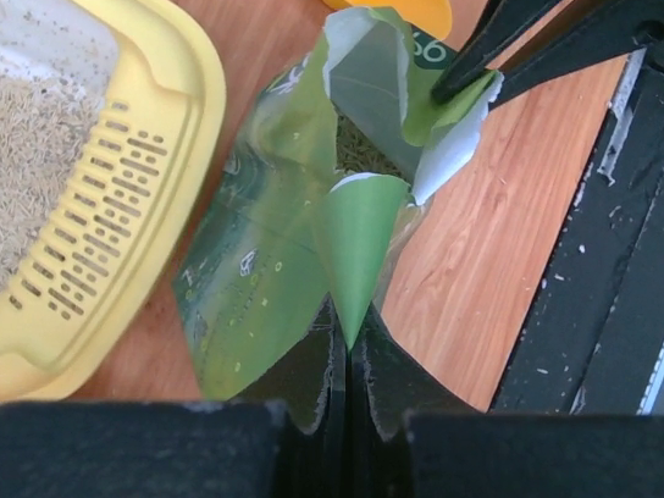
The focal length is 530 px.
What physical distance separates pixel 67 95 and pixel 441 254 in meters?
0.311

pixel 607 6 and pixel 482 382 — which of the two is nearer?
pixel 607 6

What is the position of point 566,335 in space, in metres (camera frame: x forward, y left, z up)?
(0.426, -0.194, -0.071)

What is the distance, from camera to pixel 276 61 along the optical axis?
414mm

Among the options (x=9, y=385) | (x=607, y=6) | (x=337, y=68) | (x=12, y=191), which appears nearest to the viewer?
(x=607, y=6)

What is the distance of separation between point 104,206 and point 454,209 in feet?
0.844

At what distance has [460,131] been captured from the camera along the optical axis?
179 millimetres

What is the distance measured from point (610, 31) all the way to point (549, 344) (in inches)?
12.63

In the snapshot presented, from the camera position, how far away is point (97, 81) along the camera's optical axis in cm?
40.1

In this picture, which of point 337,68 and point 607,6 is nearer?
point 607,6

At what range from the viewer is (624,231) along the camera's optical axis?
429 mm

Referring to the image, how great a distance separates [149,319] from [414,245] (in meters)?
0.211

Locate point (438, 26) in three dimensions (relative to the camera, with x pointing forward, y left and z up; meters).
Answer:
(0.374, -0.077, 0.161)

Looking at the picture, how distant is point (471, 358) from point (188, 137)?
0.273m

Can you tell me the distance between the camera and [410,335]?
421 mm

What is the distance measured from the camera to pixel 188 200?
1.070ft

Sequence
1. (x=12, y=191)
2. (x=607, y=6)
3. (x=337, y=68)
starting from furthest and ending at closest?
(x=12, y=191), (x=337, y=68), (x=607, y=6)

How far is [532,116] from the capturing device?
42.8 cm

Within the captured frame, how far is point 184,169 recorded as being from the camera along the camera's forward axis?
325mm

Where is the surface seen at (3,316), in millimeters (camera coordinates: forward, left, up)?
(316, 193, -40)

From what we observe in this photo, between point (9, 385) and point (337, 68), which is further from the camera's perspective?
point (9, 385)

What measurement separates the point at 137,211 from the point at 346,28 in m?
0.193

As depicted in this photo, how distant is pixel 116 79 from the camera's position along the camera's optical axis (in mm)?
323
